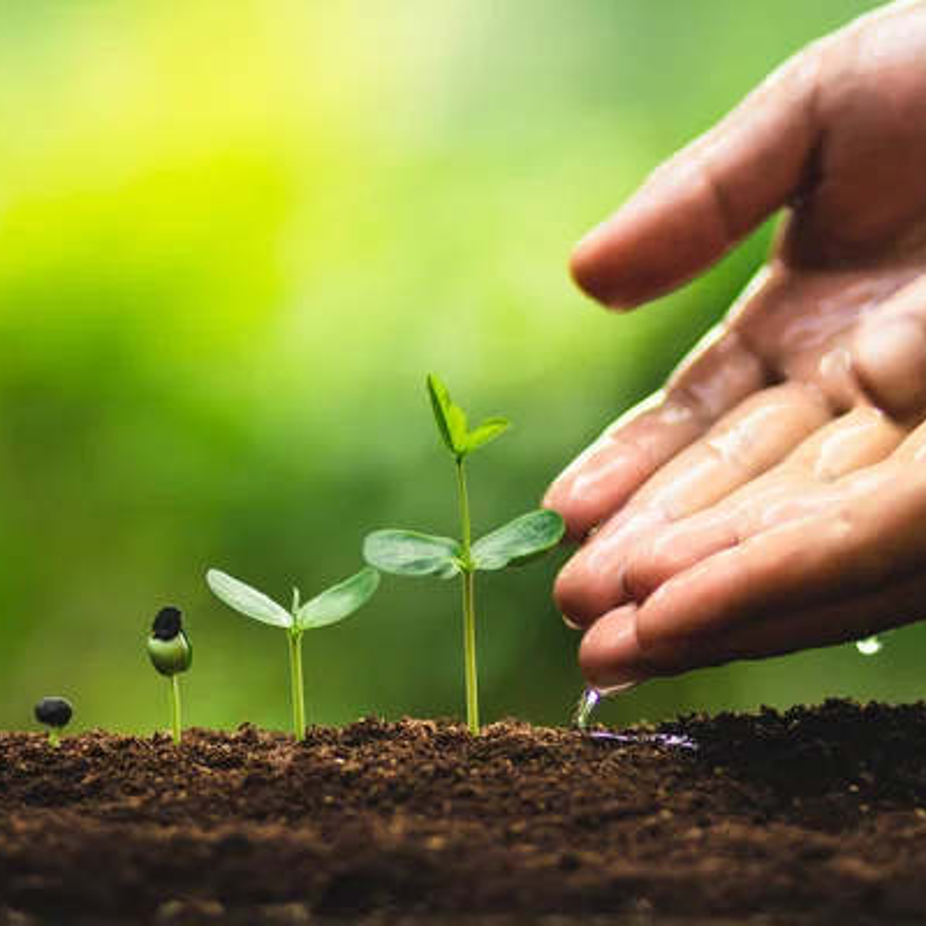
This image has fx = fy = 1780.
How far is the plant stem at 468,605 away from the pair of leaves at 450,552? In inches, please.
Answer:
about 0.6 inches
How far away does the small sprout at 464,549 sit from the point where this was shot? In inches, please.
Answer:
about 17.3 inches
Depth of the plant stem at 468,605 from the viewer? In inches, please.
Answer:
about 17.4 inches
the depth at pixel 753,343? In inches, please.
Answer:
about 20.7 inches
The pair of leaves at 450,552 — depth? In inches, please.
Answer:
about 17.4 inches
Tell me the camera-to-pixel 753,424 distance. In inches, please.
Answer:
about 19.5 inches
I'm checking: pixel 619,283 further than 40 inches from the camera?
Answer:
no
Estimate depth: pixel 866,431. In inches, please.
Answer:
about 18.4 inches
